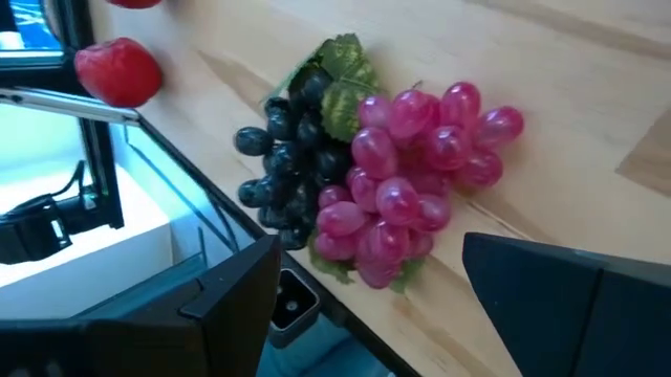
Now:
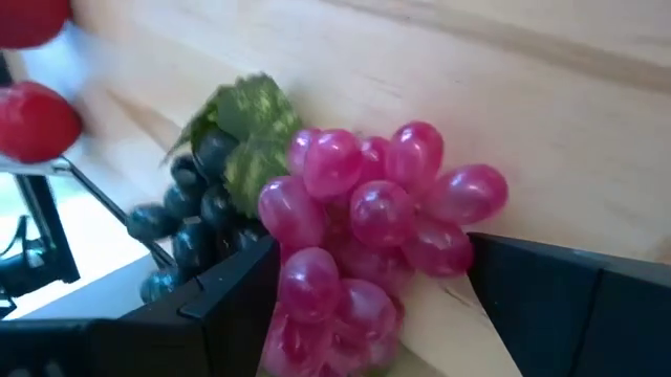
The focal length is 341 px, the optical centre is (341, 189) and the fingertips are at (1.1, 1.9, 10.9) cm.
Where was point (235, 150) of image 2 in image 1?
[330, 86]
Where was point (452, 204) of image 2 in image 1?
[486, 135]
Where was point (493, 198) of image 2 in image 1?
[513, 128]
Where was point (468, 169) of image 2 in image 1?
[497, 110]
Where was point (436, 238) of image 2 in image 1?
[479, 159]
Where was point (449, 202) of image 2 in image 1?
[484, 134]
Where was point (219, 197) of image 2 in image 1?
[311, 124]
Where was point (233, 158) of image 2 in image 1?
[328, 91]
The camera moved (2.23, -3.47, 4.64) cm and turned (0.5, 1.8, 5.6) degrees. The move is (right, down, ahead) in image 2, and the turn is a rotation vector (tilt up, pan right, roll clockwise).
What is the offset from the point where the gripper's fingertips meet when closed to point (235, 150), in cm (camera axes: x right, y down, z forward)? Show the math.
Match in image 1: (330, 86)
Lens distortion: small
Corrected for the turn = (330, 86) rotated by (-0.5, -1.8, -5.6) degrees = (309, 91)
Parallax in x = 309 − 235 = 74 px
Pixels from centre = 309 − 341 = -32 px
Depth = (focal length × move right − pixels from centre × move ahead) / parallax = (341 × 2.23 − (-32) × 4.64) / 74 = (760.43 − (-148.48)) / 74 = 908.91 / 74 = 12.3 cm
Right of the camera = (x − centre x) × depth / focal length = (235 − 341) × 12.3 / 341 = -3.8 cm
Down from the camera = (y − centre y) × depth / focal length = (150 − 189) × 12.3 / 341 = -1.4 cm
Offset = (right, down, depth) − fingertips = (-3.8, -1.4, 12.3) − (1.1, 1.9, 10.9) = (-4.9, -3.3, 1.4) cm
Would closing now pinch that exact spot? no
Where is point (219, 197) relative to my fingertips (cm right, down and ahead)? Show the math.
Match in image 1: (311, 124)
Lens distortion: small
Corrected for the turn = (311, 124) rotated by (-0.5, -1.8, -5.6) degrees = (294, 131)
Parallax in x = 294 − 219 = 75 px
Pixels from centre = 294 − 341 = -47 px
Depth = (focal length × move right − pixels from centre × move ahead) / parallax = (341 × 2.23 − (-47) × 4.64) / 75 = (760.43 − (-218.08)) / 75 = 978.51 / 75 = 13.0 cm
Right of the camera = (x − centre x) × depth / focal length = (219 − 341) × 13.0 / 341 = -4.7 cm
Down from the camera = (y − centre y) × depth / focal length = (197 − 189) × 13.0 / 341 = 0.3 cm
Offset = (right, down, depth) − fingertips = (-4.7, 0.3, 13.0) − (1.1, 1.9, 10.9) = (-5.8, -1.6, 2.1) cm
Would closing now pinch that exact spot? no
